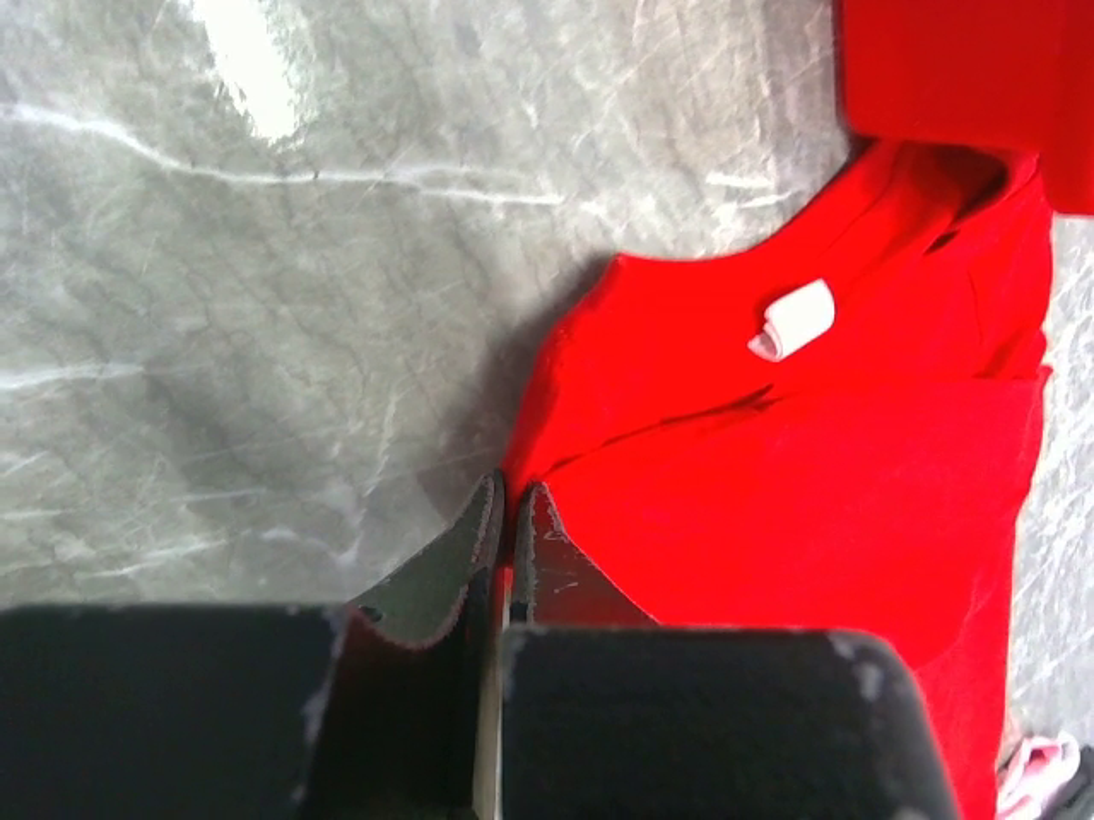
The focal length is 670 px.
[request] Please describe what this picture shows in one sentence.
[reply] A dark gripper is pinching the edge of a piece of red fabric with a small white tag, which lies on a grey marbled surface near a red object.
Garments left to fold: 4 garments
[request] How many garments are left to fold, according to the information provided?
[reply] 4 garments
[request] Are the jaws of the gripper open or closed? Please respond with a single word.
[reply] Closed
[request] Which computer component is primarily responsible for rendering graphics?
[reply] The graphics processing unit (GPU)
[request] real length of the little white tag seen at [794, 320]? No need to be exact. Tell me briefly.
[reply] 3 cm.
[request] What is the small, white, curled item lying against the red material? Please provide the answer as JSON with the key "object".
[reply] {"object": "tag"}
